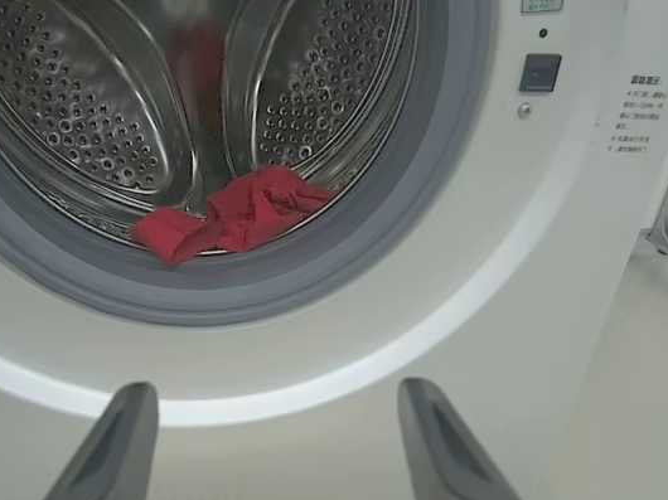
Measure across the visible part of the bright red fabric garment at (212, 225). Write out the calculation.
Actual size ~ 12.4 cm
Edges: (153, 250), (313, 185)
Size in the image = sqrt((313 - 153)**2 + (250 - 185)**2) = 173 px
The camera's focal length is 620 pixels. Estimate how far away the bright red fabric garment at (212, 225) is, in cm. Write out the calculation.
Distance = focal length * actual size / size in the image = 620 * 12.4 / 173 = 44.4 cm
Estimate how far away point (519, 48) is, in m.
0.329
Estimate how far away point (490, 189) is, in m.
0.374
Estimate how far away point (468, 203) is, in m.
0.378
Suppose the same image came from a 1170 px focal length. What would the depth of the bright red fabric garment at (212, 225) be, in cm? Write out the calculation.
Distance = focal length * actual size / size in the image = 1170 * 12.4 / 173 = 83.9 cm
